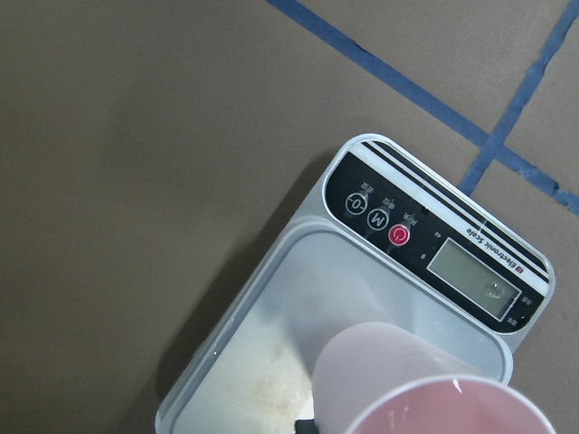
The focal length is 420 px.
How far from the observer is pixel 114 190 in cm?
23.2

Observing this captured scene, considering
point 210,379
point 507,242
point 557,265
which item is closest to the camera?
point 210,379

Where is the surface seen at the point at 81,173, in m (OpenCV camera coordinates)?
(-0.114, -0.025, 0.230)

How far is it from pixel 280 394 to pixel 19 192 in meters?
0.18

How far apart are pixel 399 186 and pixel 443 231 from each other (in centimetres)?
3.5

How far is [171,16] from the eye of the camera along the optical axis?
228 mm

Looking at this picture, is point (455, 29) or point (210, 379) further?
point (455, 29)

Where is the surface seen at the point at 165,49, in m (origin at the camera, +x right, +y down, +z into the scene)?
(-0.068, -0.093, 0.229)

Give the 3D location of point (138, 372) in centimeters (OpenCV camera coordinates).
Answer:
(-8.6, 8.7, 24.0)

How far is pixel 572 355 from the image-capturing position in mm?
264

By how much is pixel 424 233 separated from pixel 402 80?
8.9 centimetres

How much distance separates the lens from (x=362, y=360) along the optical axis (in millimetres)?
176

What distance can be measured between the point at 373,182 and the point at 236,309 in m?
0.10

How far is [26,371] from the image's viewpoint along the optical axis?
0.770ft

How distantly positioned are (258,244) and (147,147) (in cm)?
8.1

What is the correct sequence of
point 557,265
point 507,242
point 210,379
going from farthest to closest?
point 557,265
point 507,242
point 210,379

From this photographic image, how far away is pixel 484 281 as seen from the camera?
23.5cm

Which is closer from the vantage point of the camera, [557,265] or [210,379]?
[210,379]

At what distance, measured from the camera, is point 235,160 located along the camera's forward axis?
0.24 meters

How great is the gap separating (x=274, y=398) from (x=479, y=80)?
0.21 meters

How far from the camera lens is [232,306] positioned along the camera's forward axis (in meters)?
0.22

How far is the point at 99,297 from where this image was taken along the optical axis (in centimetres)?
23.5

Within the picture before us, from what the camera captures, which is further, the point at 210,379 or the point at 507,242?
the point at 507,242
